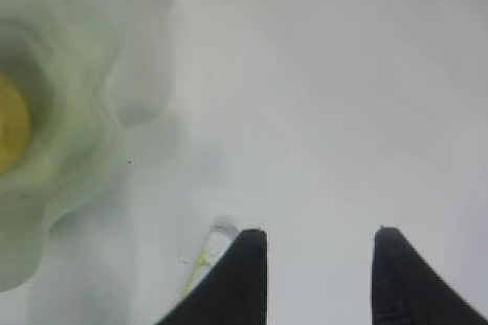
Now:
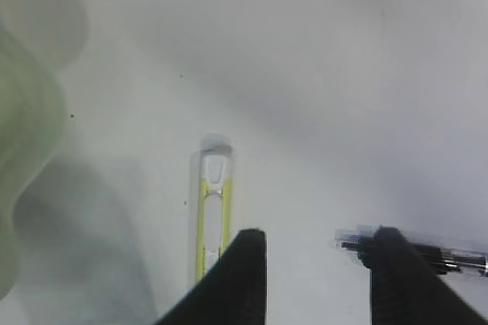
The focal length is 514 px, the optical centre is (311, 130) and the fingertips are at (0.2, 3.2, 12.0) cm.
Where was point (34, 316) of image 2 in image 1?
[34, 310]
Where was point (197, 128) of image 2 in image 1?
[220, 206]
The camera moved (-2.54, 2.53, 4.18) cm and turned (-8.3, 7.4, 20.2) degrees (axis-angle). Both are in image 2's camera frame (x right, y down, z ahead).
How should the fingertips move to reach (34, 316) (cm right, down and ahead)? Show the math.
In image 1: (34, 310)
Lens distortion: small, but the shift is too small to rely on once the turn is undone
Depth by eye ≈ 26.1 cm
Right of the camera ≈ -13.9 cm
Down from the camera ≈ 9.3 cm
Offset = (right, down, depth) − fingertips = (-13.9, 9.3, 26.1) − (0.2, 3.2, 12.0) = (-14.1, 6.1, 14.1) cm
Between the fingers? no
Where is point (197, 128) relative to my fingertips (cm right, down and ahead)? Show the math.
In image 1: (220, 206)
Lens distortion: small
Without the rotation = (220, 206) rotated by (8.3, -7.4, -20.2) degrees = (172, 172)
Shift in y = 172 − 128 = 44 px
Pixels from centre = 172 − 130 = 42 px
Depth = (focal length × move down − pixels from centre × move ahead) ÷ shift = (514 × 2.53 − 42 × 4.18) ÷ 44 = (1300.42 − 175.56) ÷ 44 = 1124.86 ÷ 44 = 25.6 cm
Right of the camera = (x − centre x) × depth ÷ focal length = (197 − 311) × 25.6 ÷ 514 = -5.7 cm
Down from the camera = (y − centre y) × depth ÷ focal length = (128 − 130) × 25.6 ÷ 514 = -0.1 cm
Offset = (right, down, depth) − fingertips = (-5.7, -0.1, 25.6) − (0.2, 3.2, 12.0) = (-5.9, -3.3, 13.6) cm
Between the fingers? no
